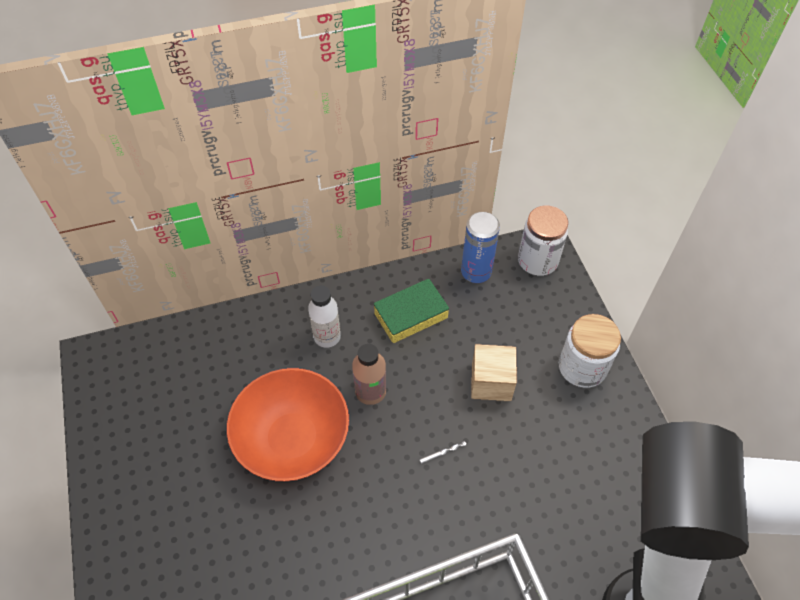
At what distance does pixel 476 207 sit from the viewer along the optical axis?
1.76 metres

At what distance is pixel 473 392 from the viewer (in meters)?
1.16

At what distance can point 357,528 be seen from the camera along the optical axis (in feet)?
3.50

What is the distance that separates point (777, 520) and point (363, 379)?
1.978 ft

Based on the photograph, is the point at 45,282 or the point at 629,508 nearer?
the point at 629,508

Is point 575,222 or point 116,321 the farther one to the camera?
point 575,222

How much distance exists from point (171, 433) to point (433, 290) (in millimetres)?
470

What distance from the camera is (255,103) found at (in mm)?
1326

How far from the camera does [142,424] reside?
3.785 feet

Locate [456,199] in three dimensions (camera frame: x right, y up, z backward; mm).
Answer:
(128, 228, -1712)

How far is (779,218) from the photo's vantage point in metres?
1.26

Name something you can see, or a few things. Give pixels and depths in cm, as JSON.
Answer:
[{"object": "block", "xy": [493, 372], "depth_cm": 113.3}, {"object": "jar", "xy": [543, 240], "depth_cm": 122.7}]

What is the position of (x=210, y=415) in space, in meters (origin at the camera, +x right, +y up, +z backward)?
(-0.292, -0.178, -1.162)

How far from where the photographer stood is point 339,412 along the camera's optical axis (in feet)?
3.70

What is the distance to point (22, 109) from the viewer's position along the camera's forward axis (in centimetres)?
120.1

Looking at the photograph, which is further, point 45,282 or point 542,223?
point 45,282

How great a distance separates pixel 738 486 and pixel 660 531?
73 mm

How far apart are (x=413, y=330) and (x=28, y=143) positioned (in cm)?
71.1
